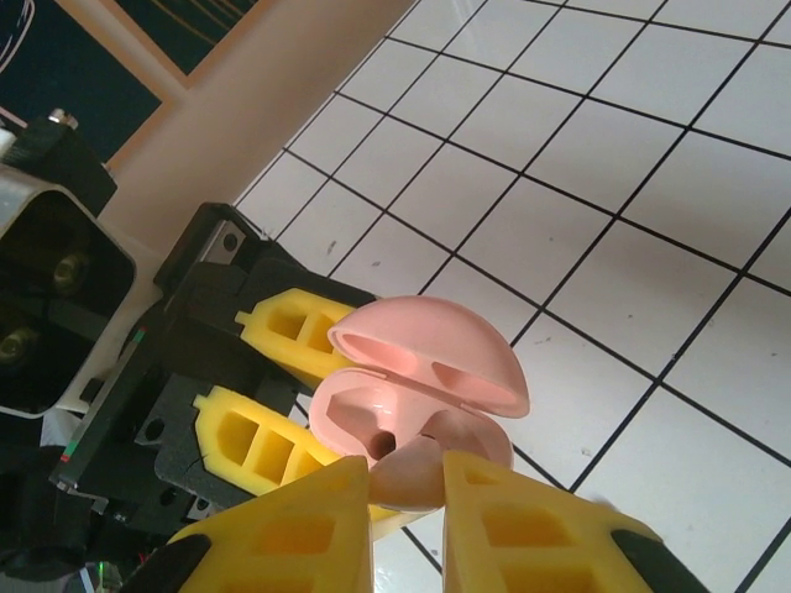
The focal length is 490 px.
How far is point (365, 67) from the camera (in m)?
0.63
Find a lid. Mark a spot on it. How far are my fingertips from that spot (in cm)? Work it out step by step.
Where the fingertips would meet: at (406, 481), depth ≈ 9.3 cm
Lid: at (427, 340), depth ≈ 10.1 cm
Forward = object depth - fingertip depth = 10.1 - 9.3 = 0.8 cm
Right of the fingertips ≈ 0.4 cm
Down from the fingertips ≈ -2.6 cm
Straight-line distance = sqrt(forward^2 + right^2 + down^2) = sqrt(0.8^2 + 0.4^2 + (-2.6)^2) = 2.7 cm
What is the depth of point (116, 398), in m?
0.13
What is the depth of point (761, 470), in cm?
29.5
